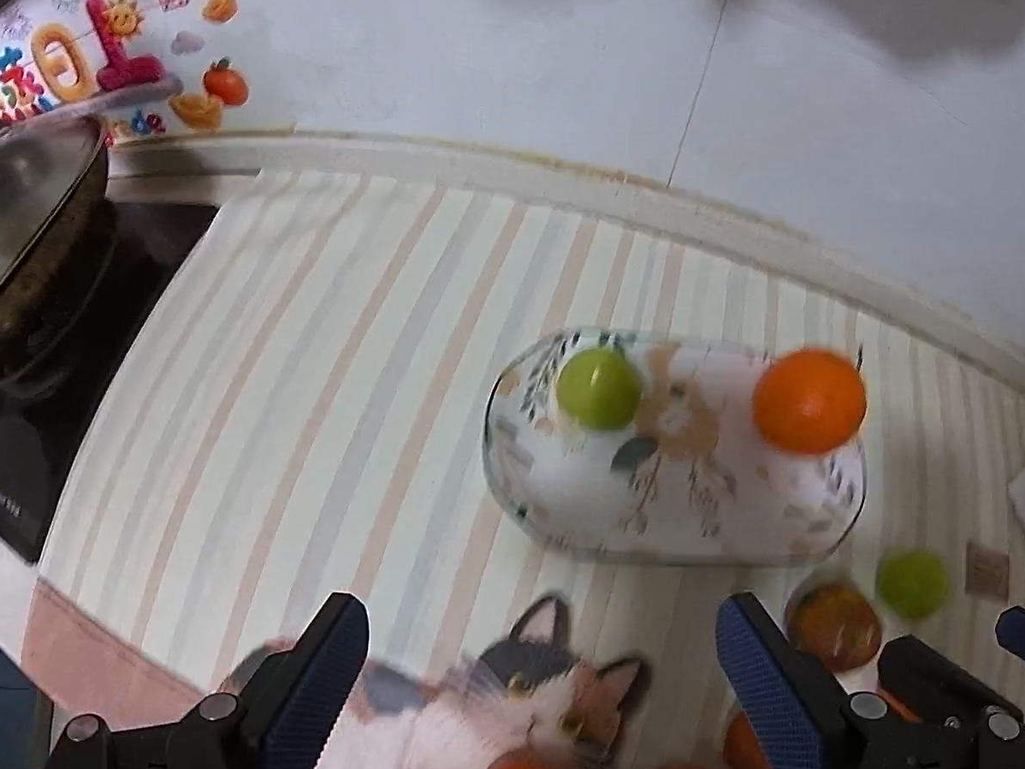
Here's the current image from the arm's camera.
Which side of the green apple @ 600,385 is the midpoint between the orange @ 808,396 and the green apple, right or left? Answer: Right.
Which way should the camera turn, right or left, for the orange @ 808,396 to leave the frame before whatever is at the centre of the current view does? Answer: Left.
